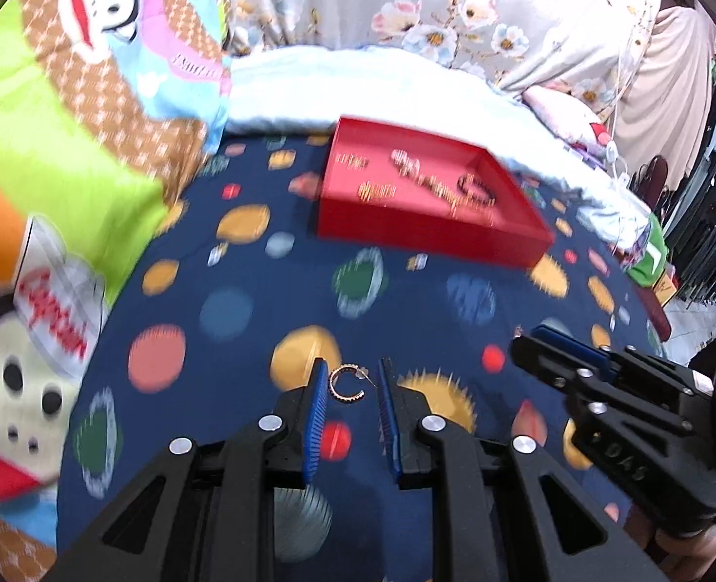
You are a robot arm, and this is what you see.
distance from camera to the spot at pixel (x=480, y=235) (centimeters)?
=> approximately 26.2 cm
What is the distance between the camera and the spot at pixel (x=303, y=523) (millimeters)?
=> approximately 126 mm
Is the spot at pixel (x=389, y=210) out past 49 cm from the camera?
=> no
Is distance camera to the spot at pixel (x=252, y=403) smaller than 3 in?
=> no
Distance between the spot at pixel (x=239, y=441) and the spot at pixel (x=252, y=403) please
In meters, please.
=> approximately 0.114 m
